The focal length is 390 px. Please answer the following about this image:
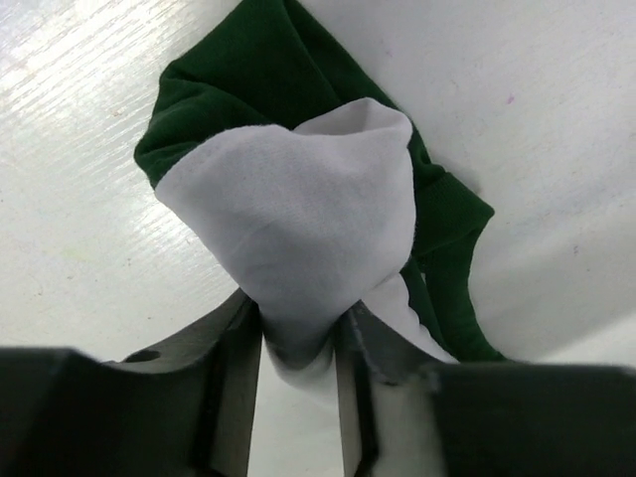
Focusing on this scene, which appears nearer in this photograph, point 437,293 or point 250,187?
point 250,187

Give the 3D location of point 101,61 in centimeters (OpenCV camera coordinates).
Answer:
(-6.7, -5.7, 12.1)

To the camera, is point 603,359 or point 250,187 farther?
point 603,359

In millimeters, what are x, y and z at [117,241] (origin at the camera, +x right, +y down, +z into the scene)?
(-81, 0, 158)

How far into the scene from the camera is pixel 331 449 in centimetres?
28.7

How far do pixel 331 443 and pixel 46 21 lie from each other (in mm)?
286

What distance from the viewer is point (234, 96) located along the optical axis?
128mm

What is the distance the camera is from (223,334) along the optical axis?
8.8 cm

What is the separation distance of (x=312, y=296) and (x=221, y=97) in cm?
7.0

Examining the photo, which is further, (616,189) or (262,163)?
(616,189)

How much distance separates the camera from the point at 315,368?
0.135 m

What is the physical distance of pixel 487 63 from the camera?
142mm

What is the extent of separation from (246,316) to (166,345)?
2.5cm

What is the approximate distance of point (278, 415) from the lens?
0.820ft

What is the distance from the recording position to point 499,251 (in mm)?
199

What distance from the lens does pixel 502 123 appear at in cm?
15.8

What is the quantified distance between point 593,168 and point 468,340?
10.9cm

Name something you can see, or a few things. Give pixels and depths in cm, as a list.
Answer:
- t-shirt (298, 199): 10.3 cm
- dark green sleeve (258, 60): 12.4 cm
